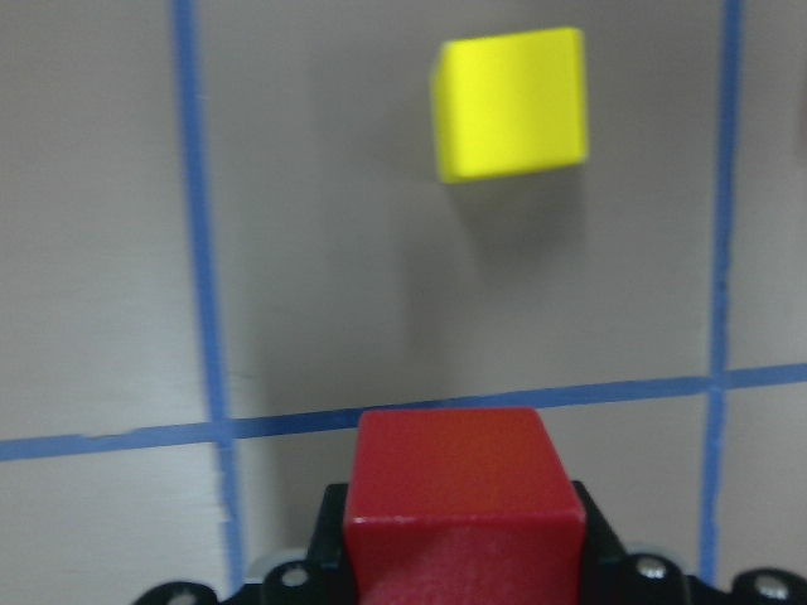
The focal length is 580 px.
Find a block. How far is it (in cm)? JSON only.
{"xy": [508, 93], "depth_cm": 21.6}
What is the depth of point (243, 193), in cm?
26.2
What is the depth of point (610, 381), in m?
0.29
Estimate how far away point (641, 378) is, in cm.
28.9
